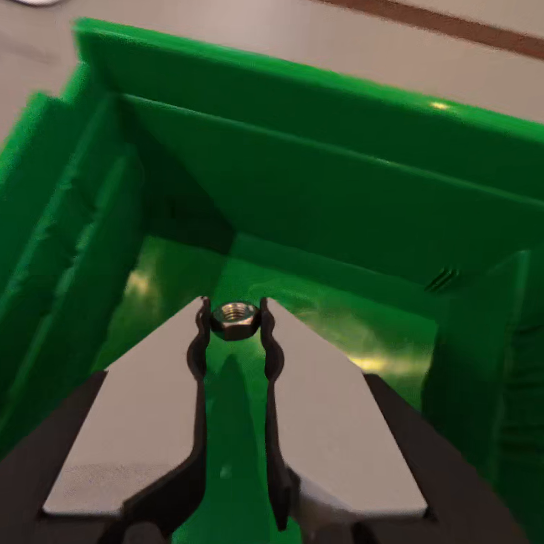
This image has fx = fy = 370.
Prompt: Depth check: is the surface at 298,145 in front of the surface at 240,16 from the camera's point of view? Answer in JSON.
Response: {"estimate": true}

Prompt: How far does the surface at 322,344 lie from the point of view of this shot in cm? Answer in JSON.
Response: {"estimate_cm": 10.5}

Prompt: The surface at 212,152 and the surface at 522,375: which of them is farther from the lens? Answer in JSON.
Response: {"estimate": "surface at 212,152"}

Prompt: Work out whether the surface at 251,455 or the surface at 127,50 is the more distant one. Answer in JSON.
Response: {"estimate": "surface at 251,455"}

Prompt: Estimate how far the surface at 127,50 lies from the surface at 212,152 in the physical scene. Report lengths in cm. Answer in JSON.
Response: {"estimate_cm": 5.0}

